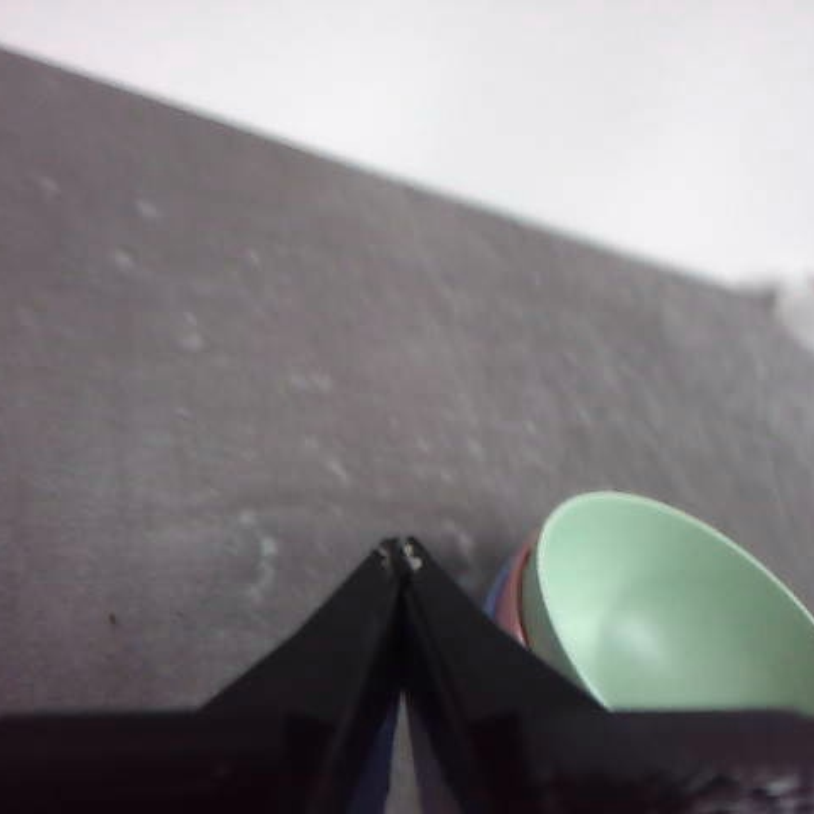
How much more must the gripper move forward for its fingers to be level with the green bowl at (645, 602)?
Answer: 22.2 cm.
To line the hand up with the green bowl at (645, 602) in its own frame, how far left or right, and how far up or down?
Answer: Right 12.6 cm, then down 16.1 cm.
